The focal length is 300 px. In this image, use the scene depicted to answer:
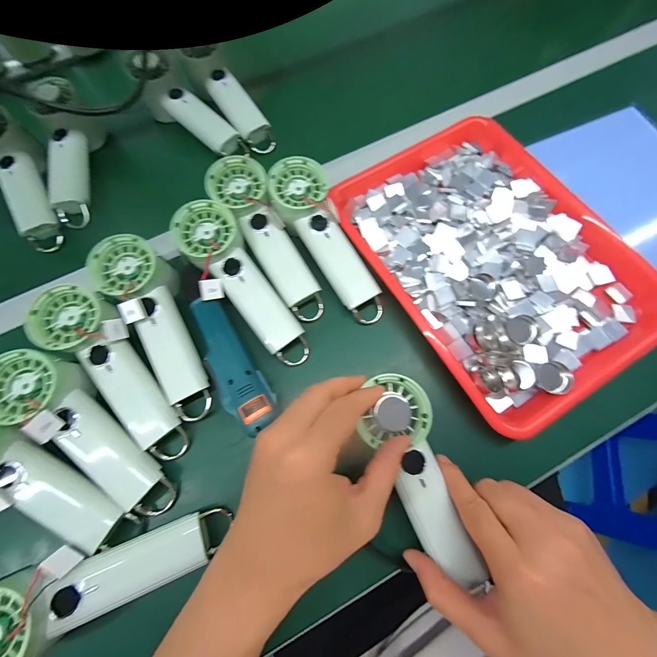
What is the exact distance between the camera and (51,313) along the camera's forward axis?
280 millimetres

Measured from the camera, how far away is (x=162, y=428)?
10.88 inches

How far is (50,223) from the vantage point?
1.196 feet

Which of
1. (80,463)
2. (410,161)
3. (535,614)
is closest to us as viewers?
(535,614)

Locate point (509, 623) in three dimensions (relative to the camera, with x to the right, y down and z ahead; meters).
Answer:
(0.110, 0.180, 0.180)

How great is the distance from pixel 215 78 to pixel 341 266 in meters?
0.334

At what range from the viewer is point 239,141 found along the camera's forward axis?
40.6cm

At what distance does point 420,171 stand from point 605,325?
273mm

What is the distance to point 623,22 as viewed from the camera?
1.021 m

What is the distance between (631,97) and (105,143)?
818mm

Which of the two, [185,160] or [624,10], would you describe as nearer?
[185,160]

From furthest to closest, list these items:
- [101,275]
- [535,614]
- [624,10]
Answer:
[624,10] → [101,275] → [535,614]

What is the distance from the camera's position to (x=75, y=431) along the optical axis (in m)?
0.260

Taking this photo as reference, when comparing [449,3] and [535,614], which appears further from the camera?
[449,3]

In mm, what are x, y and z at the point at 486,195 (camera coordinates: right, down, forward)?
(195, -164, 364)

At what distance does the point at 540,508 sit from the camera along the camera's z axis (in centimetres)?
20.7

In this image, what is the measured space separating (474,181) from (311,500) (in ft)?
1.300

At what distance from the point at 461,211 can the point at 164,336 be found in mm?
354

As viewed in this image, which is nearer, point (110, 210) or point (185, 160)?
point (110, 210)

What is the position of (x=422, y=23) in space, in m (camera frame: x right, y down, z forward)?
(0.346, -1.127, 1.091)

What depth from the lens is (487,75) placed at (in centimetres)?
121.9

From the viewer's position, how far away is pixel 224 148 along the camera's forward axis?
0.399 m

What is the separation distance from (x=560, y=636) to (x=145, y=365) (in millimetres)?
367
